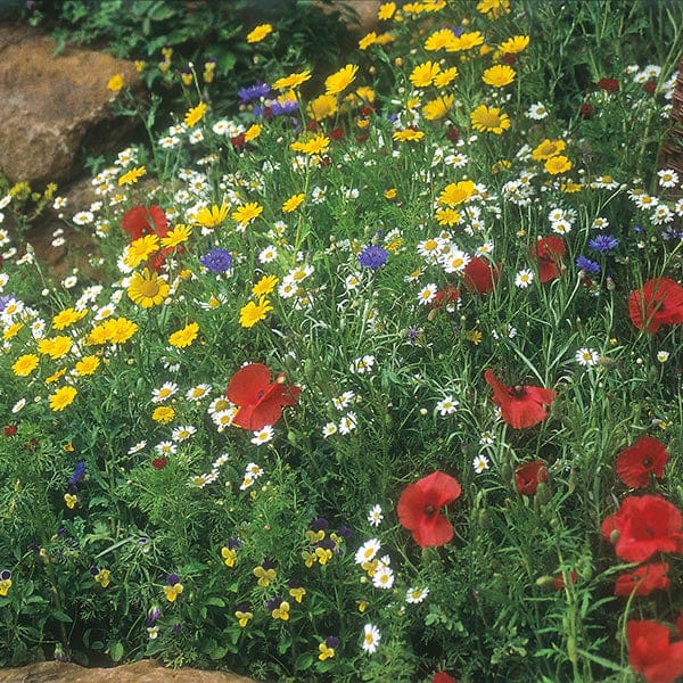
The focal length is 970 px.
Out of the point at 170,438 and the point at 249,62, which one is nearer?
the point at 170,438

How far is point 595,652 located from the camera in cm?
212

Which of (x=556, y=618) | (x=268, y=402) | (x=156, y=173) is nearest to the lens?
(x=556, y=618)

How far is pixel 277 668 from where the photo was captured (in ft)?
7.70

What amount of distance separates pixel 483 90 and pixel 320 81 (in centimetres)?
120

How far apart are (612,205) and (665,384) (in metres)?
0.69

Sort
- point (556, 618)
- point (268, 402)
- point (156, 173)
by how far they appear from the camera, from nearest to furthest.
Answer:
point (556, 618) → point (268, 402) → point (156, 173)

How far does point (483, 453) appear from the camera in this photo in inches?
101

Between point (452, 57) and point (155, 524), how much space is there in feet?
8.64

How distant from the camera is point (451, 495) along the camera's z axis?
221 cm

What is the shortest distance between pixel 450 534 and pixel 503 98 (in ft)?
7.17

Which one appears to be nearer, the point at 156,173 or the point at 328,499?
the point at 328,499

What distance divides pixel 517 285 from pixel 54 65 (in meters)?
3.09

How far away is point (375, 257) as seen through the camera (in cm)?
267

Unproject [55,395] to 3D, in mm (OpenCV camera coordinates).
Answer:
(-822, 155, 2785)

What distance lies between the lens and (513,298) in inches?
112

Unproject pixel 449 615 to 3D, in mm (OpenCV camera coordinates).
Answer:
(247, 628, 2225)

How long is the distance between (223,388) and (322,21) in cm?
270

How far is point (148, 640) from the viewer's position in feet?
8.45

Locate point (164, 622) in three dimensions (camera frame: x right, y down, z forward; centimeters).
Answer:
(-44, 70, 243)

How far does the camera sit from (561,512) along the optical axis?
249 centimetres

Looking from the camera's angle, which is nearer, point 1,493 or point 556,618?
point 556,618

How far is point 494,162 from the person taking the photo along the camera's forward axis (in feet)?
11.0
